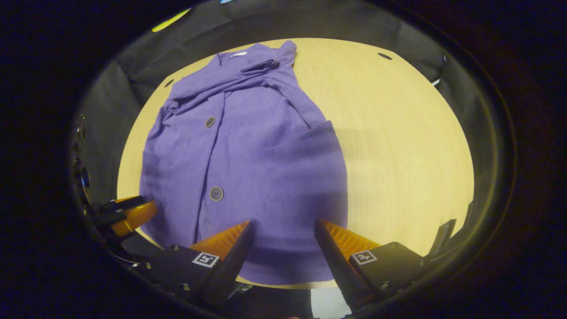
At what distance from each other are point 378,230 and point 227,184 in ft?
0.647

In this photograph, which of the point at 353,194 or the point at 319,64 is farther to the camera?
the point at 319,64

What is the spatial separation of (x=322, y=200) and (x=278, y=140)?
95 mm

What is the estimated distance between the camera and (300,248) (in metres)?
0.129

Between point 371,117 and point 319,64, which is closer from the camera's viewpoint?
point 371,117

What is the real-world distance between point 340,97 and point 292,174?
0.539 feet

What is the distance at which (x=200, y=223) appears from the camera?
154mm

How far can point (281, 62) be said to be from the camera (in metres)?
0.218

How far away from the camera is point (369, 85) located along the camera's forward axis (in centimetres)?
19.5

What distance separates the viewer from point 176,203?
167 millimetres

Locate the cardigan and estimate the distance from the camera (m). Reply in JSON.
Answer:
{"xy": [257, 150], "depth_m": 0.174}

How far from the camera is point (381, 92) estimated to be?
0.612 ft

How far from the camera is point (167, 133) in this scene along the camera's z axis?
0.216m

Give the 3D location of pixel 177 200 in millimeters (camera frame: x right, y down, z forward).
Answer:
(-165, 67, 168)

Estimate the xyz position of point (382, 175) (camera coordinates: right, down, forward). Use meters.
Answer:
(0.123, 0.017, 0.146)

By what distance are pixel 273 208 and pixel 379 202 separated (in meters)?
0.125

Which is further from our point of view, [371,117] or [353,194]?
[371,117]

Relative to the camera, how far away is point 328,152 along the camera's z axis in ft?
0.493
